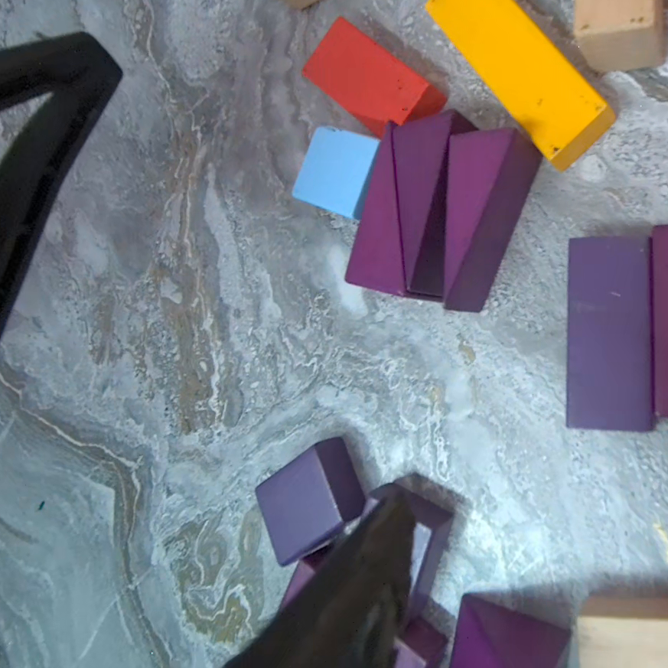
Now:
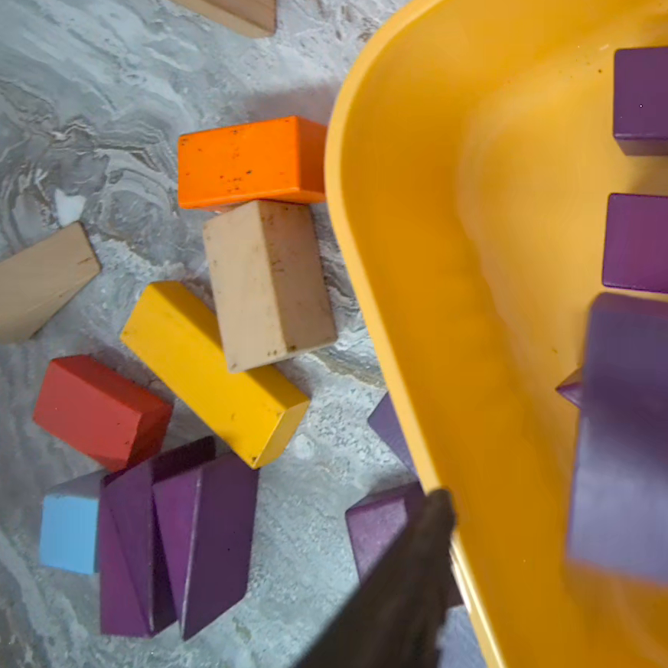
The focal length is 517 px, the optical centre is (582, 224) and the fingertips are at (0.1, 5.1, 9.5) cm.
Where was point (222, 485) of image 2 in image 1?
[515, 166]
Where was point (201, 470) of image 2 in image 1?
[508, 134]
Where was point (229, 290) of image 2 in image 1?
out of view
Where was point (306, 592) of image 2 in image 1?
[556, 324]
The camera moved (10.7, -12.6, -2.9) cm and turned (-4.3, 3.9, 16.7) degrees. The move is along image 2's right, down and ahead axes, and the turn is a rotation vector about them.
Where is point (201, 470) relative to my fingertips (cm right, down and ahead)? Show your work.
Same point in image 1: (508, 134)
Lens distortion: small
Corrected for the turn = (508, 134) rotated by (4.3, -3.9, -16.7) degrees = (442, 124)
Parallax in y = 124 - 470 = -346 px
Pixels from centre = 124 - 224 = -100 px
Depth = (focal length * move down - pixels from centre * move ahead) / parallax = (517 * (-12.6) - (-100) * (-2.9)) / (-346) = (-6514.2 - 290) / (-346) = -6804.2 / (-346) = 19.7 cm
Right of the camera: about -14.6 cm
Down from the camera: about 8.8 cm
From the fingertips = (right, down, depth) - fingertips = (-14.6, 8.8, 19.7) - (0.1, 5.1, 9.5) = (-14.7, 3.7, 10.2) cm
Is that point where the fingertips would close? no
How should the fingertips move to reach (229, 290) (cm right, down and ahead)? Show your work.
Same point in image 1: out of view, so can't triangulate
Estimated depth: about 20.7 cm
Right of the camera: about -14.2 cm
Down from the camera: about 2.5 cm
From the fingertips = (right, down, depth) - fingertips = (-14.2, 2.5, 20.7) - (0.1, 5.1, 9.5) = (-14.3, -2.6, 11.2) cm
Is that point where the fingertips would close? no
